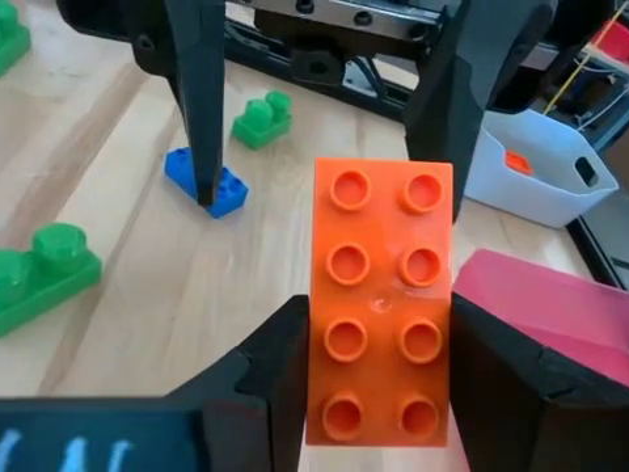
Between the orange block at pixel <378, 295> and pixel <591, 135>, the distance is 322.0 cm.
The z-distance from the camera to pixel <478, 71> is 11.6 cm.
Taking depth into account, pixel <603, 363> and pixel <88, 230> are 43.9 cm apart.
